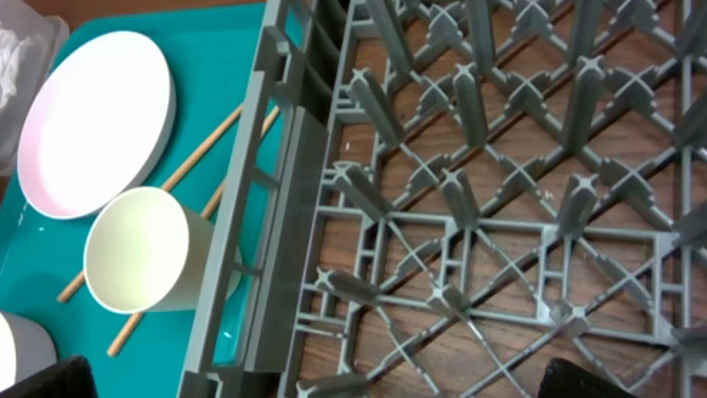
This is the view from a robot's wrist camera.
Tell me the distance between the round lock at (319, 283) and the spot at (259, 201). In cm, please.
no round lock in this image
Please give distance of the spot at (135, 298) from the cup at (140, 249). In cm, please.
3.0 centimeters
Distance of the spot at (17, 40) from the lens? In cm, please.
45.6 centimeters
